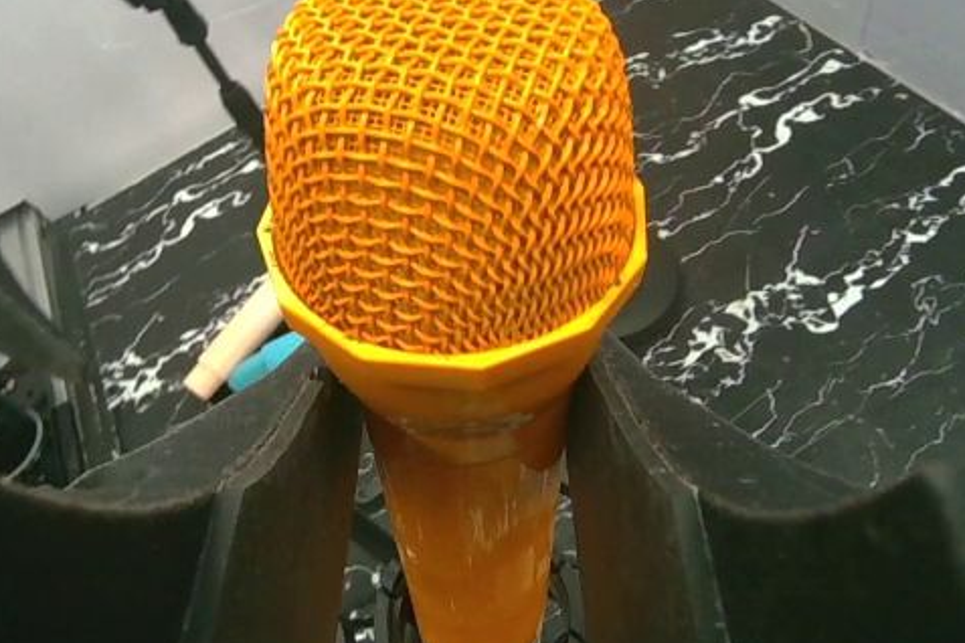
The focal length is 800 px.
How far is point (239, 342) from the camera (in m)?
0.64
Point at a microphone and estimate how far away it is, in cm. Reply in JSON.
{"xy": [456, 219], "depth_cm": 9.2}
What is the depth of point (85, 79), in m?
0.80
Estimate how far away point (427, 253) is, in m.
0.09
